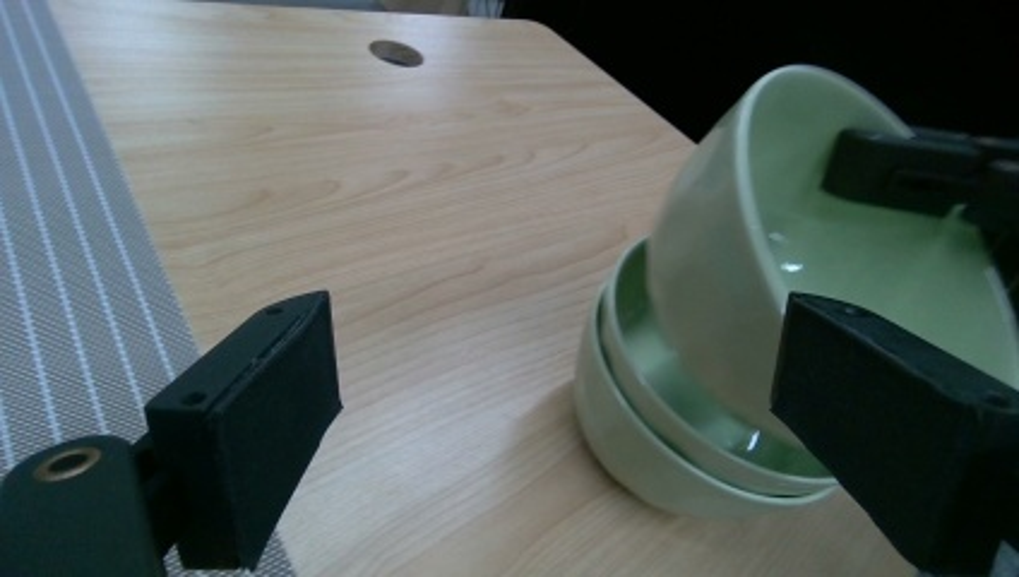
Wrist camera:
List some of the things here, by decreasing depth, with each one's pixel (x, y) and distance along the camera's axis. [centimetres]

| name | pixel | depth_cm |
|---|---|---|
| gray striped placemat | [92, 325] | 21.3 |
| light green bowl | [614, 433] | 21.1 |

